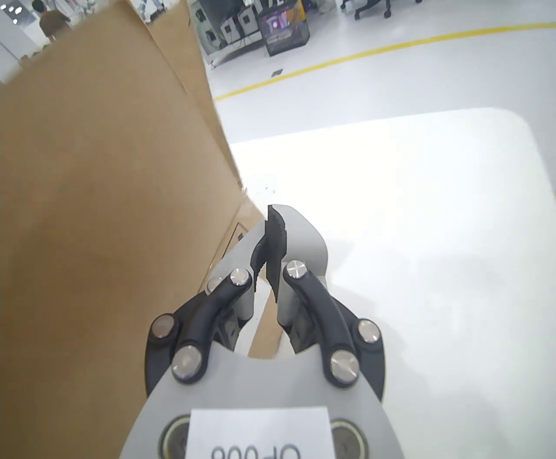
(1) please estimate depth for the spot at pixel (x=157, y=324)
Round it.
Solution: 7 cm
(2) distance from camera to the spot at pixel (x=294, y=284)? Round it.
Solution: 8 cm
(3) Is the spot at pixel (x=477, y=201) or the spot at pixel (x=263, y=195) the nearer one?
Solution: The spot at pixel (x=477, y=201)
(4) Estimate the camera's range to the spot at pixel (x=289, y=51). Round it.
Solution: 223 cm
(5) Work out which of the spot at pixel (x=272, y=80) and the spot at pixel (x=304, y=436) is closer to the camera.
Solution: The spot at pixel (x=304, y=436)
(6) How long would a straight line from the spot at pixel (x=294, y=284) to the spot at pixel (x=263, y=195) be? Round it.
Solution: 31 cm
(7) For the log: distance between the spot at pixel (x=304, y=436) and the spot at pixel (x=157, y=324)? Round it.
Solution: 6 cm
